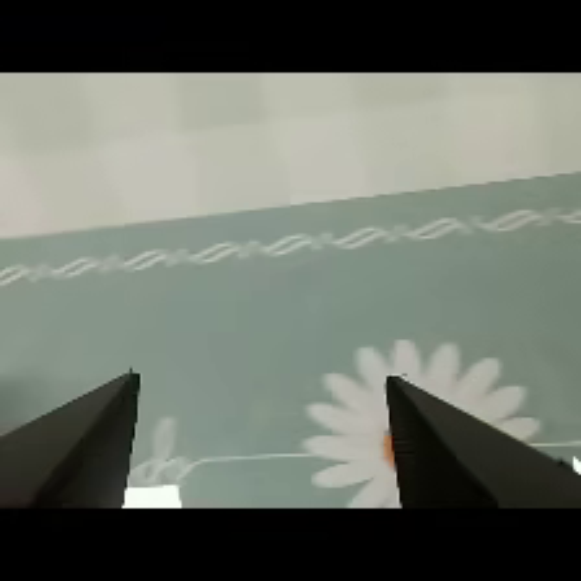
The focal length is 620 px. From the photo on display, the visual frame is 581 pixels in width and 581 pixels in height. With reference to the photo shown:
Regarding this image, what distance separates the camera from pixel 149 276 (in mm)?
307

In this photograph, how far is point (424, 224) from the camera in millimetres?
289

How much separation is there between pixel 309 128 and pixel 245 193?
0.042 m

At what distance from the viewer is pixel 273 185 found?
0.288 m

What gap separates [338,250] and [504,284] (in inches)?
3.14

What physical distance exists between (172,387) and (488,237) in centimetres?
17.4

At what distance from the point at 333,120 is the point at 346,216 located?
4.4 cm

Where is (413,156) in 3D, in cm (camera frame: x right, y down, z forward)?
(6.4, -6.5, 27.9)

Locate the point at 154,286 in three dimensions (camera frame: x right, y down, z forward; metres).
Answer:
(-0.058, -0.007, 0.308)

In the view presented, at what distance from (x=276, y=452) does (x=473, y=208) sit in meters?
0.159

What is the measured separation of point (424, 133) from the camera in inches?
10.86

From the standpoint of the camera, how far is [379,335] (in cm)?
30.7

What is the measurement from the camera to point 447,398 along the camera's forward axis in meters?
0.312

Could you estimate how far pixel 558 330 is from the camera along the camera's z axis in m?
0.298

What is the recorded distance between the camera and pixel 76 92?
28.0 centimetres

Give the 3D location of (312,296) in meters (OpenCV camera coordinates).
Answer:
(0.020, -0.002, 0.304)

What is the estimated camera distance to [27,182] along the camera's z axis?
29.6 centimetres

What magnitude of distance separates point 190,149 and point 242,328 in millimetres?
90
